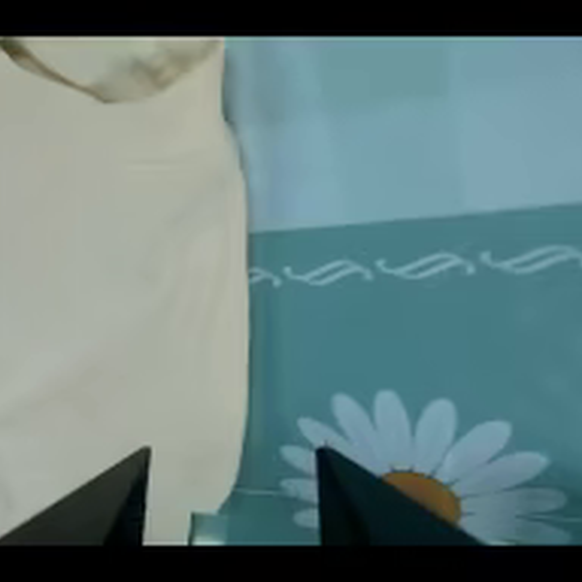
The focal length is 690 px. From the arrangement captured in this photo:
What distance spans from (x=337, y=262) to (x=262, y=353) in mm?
55

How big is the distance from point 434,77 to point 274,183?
0.214 ft

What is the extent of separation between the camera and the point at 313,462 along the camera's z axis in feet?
1.030

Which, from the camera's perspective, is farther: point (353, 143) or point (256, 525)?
point (256, 525)

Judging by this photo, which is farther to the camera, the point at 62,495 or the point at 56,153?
the point at 62,495

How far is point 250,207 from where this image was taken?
265 millimetres

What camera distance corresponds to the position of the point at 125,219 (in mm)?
282

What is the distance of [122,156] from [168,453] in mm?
150

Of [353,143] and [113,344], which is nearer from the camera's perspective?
[353,143]

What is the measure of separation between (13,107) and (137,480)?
17.1 centimetres

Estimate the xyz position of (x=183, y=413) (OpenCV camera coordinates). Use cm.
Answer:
(-5.1, 5.8, 32.2)

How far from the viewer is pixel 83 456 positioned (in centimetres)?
35.2

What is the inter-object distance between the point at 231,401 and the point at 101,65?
0.151 meters

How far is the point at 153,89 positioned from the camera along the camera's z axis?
0.251 meters

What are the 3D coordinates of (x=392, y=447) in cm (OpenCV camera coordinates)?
(4.3, 6.7, 29.8)

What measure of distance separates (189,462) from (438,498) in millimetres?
118

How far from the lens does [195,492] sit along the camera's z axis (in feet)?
1.137

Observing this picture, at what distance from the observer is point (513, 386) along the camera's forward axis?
0.888 ft

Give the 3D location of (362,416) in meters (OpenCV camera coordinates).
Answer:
(0.030, 0.053, 0.295)

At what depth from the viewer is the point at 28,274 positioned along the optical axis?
309 millimetres

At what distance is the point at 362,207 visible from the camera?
0.834ft
